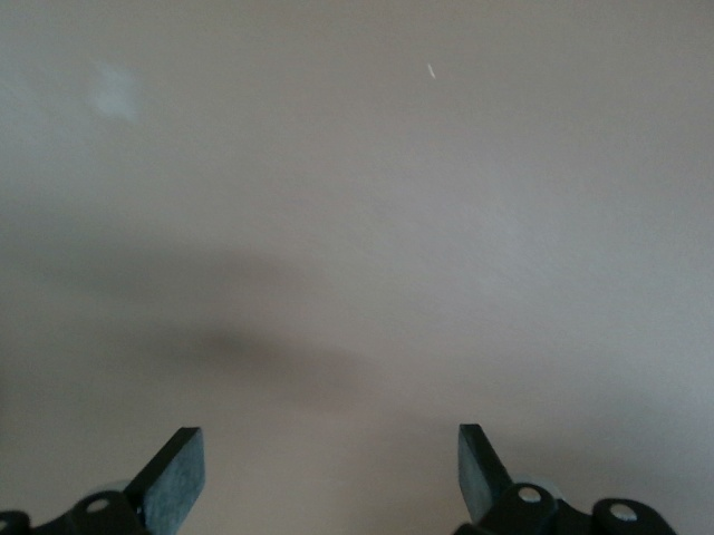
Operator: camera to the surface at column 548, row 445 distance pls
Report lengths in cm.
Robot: Approx. 33.4 cm.
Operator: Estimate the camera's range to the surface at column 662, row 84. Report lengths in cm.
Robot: Approx. 31.8 cm.
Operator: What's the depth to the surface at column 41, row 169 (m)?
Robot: Approx. 0.276 m.
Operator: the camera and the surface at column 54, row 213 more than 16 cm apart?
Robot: Yes.
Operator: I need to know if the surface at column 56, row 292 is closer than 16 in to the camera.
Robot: Yes.
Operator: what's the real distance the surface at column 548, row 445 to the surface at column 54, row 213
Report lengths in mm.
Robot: Approx. 390 mm.
